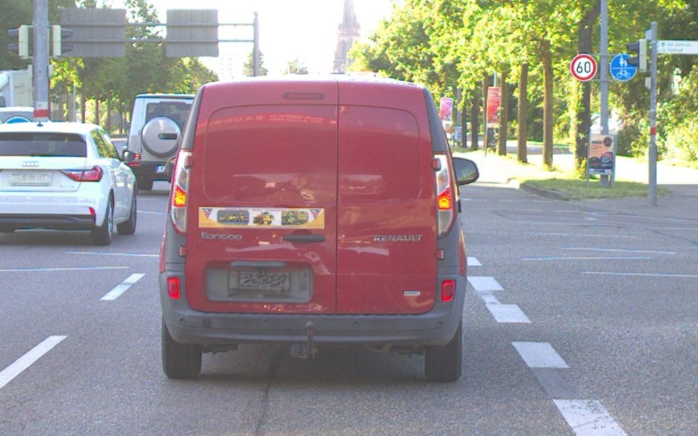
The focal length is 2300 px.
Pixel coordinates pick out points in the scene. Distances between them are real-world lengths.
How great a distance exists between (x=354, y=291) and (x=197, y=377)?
107cm

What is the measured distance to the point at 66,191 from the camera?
83.7 ft

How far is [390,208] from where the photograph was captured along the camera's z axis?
12.5 m

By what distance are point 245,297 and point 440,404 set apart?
1215 mm

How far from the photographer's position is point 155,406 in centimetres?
1196

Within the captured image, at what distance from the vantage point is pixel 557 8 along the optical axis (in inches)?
2445

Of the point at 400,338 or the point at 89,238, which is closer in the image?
the point at 400,338

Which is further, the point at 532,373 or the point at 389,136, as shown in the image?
the point at 532,373

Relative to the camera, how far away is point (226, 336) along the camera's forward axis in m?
12.4

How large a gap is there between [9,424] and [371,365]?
3201mm

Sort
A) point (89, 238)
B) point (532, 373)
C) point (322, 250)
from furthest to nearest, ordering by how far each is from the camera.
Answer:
1. point (89, 238)
2. point (532, 373)
3. point (322, 250)

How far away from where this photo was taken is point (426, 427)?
1137 cm

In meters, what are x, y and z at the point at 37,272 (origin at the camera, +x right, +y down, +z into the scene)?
(-2.82, 0.49, 20.85)

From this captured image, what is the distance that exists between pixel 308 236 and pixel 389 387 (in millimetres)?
1074

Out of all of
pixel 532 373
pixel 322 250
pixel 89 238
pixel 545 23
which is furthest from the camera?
pixel 545 23

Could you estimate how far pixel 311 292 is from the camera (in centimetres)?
1243

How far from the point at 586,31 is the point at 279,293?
47.9 m

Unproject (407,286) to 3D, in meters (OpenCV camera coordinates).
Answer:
(0.32, 0.37, 12.44)

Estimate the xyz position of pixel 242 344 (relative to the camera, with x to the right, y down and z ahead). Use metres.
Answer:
(-0.57, 0.68, 12.46)

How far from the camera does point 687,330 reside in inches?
645

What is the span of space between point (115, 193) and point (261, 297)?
1346cm

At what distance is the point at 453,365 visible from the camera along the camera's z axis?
42.1 ft
